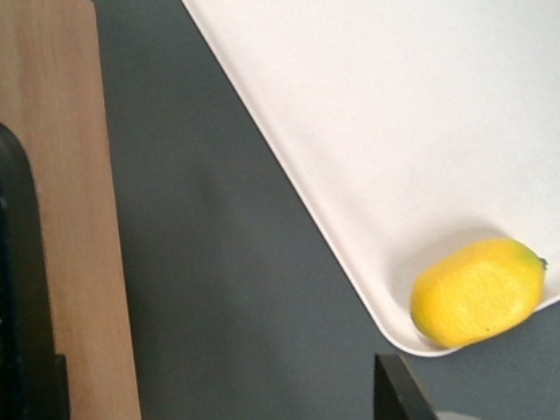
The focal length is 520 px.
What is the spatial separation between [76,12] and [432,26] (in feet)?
0.729

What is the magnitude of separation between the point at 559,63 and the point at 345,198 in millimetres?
157

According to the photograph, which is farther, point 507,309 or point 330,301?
point 330,301

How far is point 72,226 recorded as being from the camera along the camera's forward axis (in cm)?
21.2

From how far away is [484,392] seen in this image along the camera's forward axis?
354 mm

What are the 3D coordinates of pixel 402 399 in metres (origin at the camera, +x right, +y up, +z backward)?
(0.027, -0.041, -0.115)

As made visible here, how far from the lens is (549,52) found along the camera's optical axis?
0.325 m

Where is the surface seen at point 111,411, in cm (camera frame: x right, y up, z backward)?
(-7.2, -8.6, -21.9)

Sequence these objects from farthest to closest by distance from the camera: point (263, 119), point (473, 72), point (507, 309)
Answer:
1. point (263, 119)
2. point (473, 72)
3. point (507, 309)

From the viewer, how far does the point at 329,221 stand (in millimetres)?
362

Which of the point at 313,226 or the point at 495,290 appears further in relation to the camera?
the point at 313,226

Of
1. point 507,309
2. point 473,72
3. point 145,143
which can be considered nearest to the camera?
point 507,309

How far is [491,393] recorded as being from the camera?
1.158 ft

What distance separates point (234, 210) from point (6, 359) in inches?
10.89

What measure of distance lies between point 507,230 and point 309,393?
6.97 inches

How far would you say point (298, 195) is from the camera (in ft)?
1.205

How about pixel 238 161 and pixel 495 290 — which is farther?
pixel 238 161

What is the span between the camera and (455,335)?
31.0 centimetres

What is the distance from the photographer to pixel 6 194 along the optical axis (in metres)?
0.106

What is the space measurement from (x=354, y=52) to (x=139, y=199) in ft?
0.633

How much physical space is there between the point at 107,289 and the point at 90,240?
0.081 feet

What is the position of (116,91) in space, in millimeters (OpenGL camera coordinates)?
(-127, 92, -390)

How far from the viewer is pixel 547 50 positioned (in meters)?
0.325
